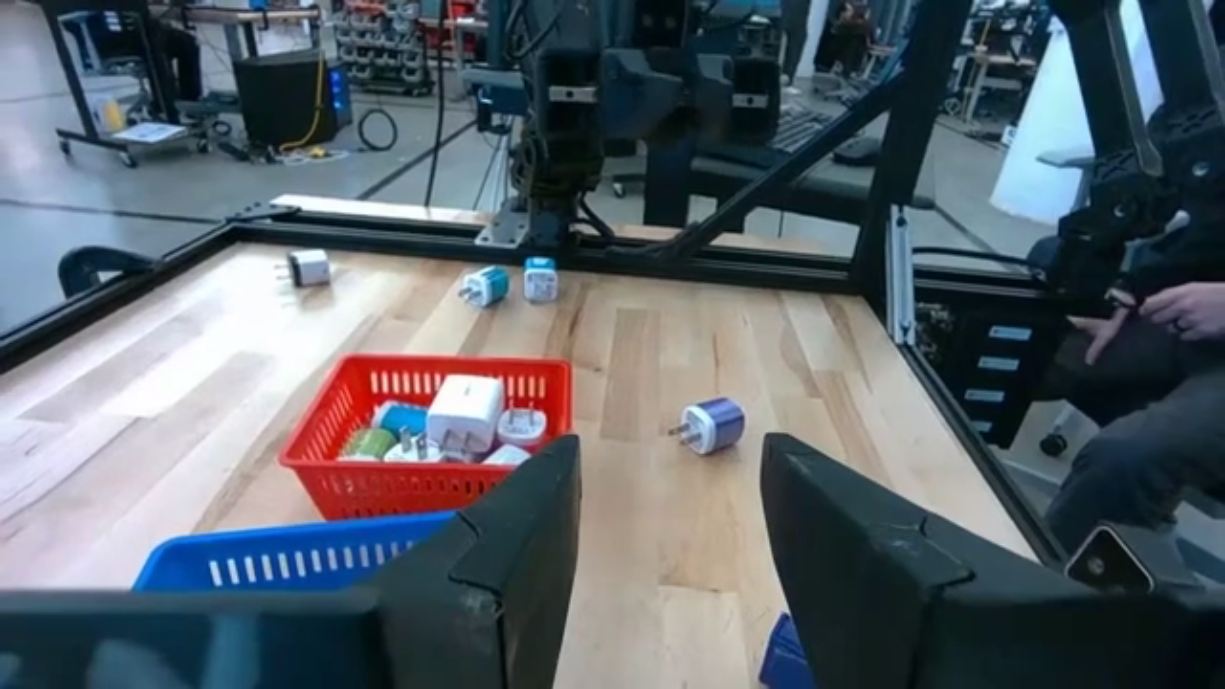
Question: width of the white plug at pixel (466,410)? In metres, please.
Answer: ~0.04 metres

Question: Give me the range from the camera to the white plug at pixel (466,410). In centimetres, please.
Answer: ~37 centimetres

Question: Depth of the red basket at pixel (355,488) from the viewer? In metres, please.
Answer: ~0.34 metres

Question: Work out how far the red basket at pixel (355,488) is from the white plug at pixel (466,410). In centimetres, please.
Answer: ~8 centimetres

